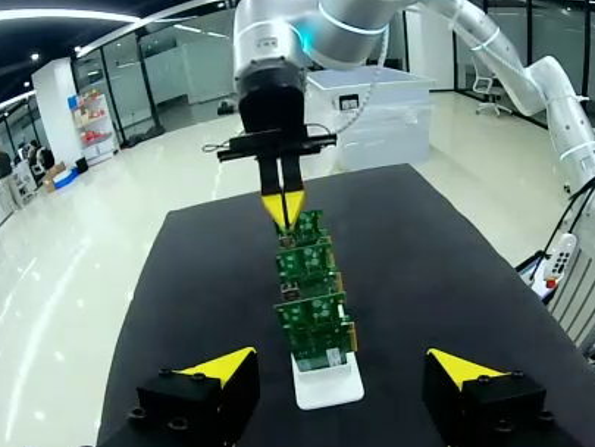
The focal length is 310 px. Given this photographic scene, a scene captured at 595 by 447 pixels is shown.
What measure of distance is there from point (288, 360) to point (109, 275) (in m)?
2.27

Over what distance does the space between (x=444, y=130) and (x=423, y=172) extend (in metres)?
1.42

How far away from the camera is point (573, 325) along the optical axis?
535mm

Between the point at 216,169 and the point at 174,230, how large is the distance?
2.77 meters

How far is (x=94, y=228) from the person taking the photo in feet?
9.39

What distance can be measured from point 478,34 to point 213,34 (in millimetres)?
5494

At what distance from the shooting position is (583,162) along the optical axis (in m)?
0.48

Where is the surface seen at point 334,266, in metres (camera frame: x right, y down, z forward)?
(0.041, 0.049, 0.347)

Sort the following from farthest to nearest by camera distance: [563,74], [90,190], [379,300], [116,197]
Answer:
[90,190]
[116,197]
[563,74]
[379,300]

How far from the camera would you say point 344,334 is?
294mm

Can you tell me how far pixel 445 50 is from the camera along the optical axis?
4.43 meters

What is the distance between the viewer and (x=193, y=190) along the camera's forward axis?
3009mm

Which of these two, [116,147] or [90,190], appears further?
[116,147]

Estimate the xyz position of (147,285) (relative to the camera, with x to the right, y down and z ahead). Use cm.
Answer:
(-31.1, 12.1, 57.2)

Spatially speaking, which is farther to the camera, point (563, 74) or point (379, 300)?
point (563, 74)

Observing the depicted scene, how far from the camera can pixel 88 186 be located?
4244 mm

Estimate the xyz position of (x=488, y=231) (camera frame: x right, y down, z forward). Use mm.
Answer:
(1235, 42, 1740)

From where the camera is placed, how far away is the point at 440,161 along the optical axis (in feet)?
9.01

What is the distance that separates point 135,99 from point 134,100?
41 mm

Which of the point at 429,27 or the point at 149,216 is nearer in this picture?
the point at 149,216

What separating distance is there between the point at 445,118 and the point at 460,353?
445.0 cm

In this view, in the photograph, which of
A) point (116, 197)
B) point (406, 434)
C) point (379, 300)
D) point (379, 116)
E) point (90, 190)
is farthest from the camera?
point (90, 190)

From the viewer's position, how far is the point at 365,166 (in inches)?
102.07
